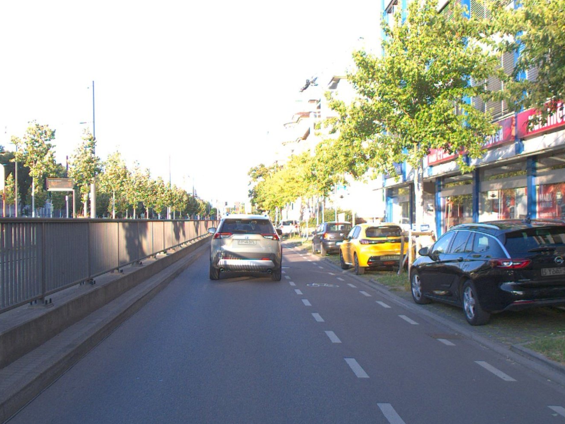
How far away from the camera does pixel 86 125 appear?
4040 centimetres

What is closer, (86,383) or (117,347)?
(86,383)

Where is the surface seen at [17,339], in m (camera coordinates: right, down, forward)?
(-2.54, 1.16, 6.53)

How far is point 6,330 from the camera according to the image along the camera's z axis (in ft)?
20.5

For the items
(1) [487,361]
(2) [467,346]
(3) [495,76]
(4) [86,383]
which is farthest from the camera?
(3) [495,76]

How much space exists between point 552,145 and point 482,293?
33.4ft

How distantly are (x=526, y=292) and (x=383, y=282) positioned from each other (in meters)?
7.62

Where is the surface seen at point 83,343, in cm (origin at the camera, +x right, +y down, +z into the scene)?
(-220, 139, 759)

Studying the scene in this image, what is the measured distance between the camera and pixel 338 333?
9.61 meters

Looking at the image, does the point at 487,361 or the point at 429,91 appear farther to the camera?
the point at 429,91

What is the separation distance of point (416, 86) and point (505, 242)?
21.0 feet

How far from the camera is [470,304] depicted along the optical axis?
10.9 metres

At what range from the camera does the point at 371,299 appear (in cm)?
1423

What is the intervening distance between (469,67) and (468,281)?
704 cm

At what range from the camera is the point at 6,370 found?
19.6 feet

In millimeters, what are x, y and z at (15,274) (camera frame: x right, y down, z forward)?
(-2778, 623, 7098)

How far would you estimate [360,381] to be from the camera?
22.2 feet

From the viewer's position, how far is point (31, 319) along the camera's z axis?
703 centimetres

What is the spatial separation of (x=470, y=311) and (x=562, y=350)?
2.79 meters

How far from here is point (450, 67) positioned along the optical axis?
15714mm

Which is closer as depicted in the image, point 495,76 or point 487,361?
point 487,361

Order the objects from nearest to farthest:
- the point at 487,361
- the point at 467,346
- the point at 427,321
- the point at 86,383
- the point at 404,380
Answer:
the point at 86,383, the point at 404,380, the point at 487,361, the point at 467,346, the point at 427,321

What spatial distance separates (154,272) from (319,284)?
4055 mm
